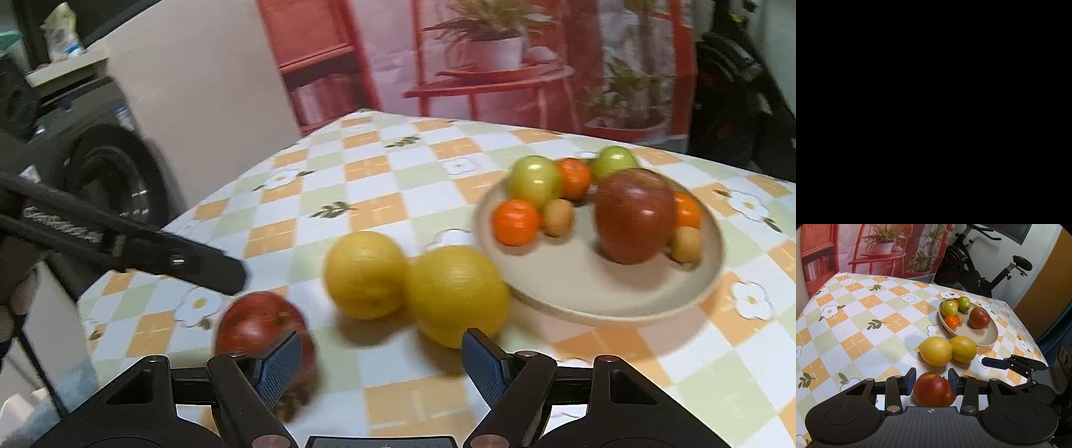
**Which is the far one, the red printed backdrop at (873, 250) or the exercise bike at (977, 272)?**
the exercise bike

**What's the camera's distance to the big red apple at (979, 318)?**
13 in

**How far into the scene is the beige bowl at (987, 336), counting from the camera?**
14 in

